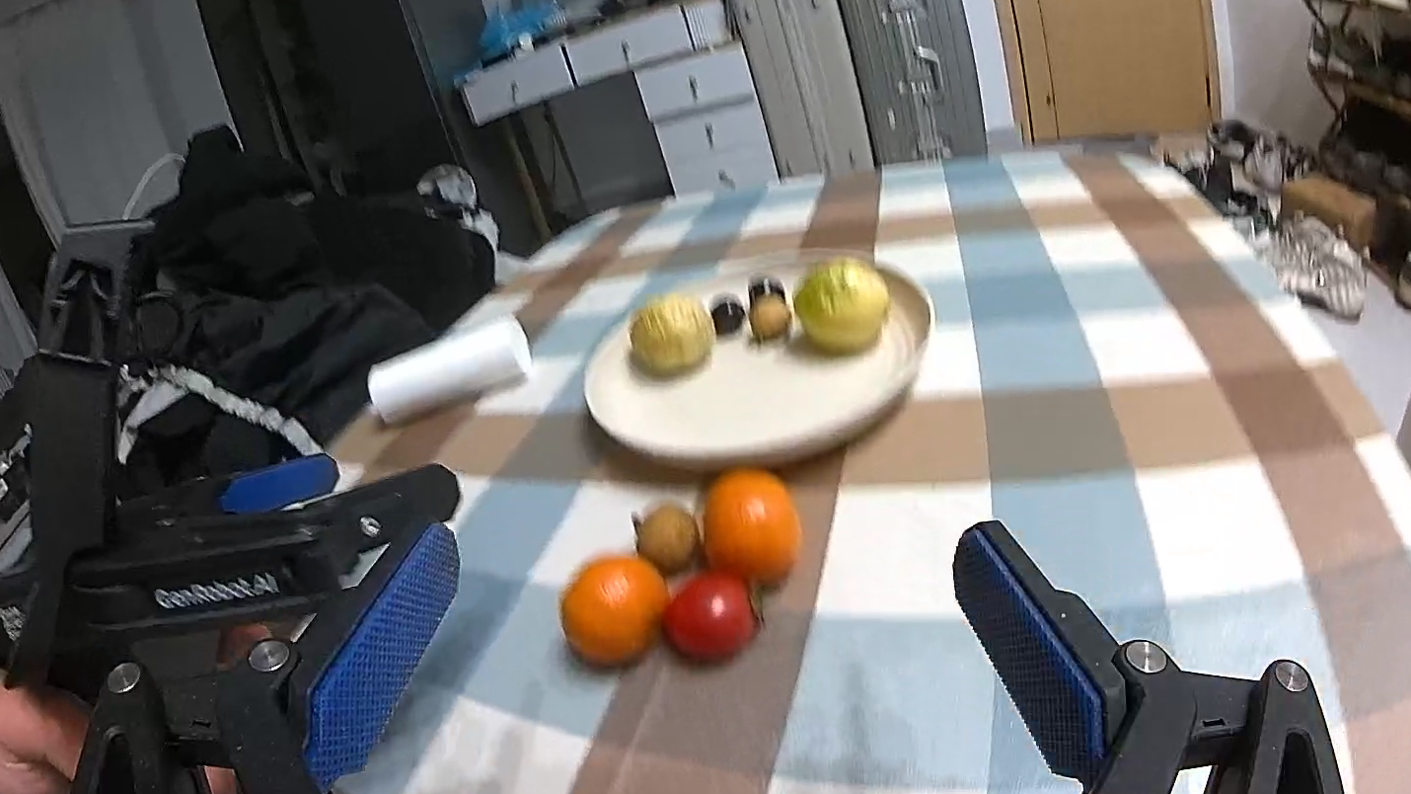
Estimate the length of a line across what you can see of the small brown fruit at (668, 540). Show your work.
Physical size ≈ 3.0 cm
Edge pixels: (665, 503), (672, 575)
Size in pixels = sqrt((672 - 665)^2 + (575 - 503)^2) = 72 px
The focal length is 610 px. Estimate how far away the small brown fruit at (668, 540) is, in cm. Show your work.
Depth = focal length * physical size / size in pixels = 610 * 3.0 / 72 = 25.4 cm
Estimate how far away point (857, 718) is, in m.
0.170
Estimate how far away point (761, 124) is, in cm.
187.3
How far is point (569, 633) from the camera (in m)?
0.203
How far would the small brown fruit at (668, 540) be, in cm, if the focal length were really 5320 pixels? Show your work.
Depth = focal length * physical size / size in pixels = 5320 * 3.0 / 72 = 221.7 cm
